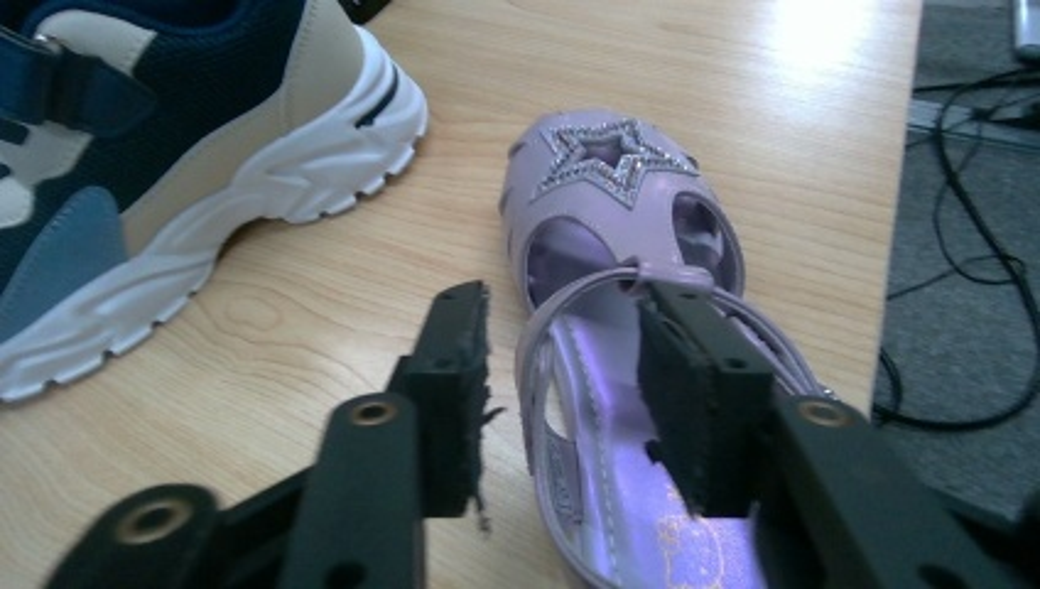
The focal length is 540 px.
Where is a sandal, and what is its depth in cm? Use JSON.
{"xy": [611, 214], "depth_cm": 14.6}
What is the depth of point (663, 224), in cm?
14.3
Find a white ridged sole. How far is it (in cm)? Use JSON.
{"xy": [327, 165], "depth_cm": 20.7}
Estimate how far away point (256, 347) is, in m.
0.190
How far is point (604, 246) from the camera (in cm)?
13.7
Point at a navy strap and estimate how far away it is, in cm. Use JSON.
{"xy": [62, 89], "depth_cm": 14.8}
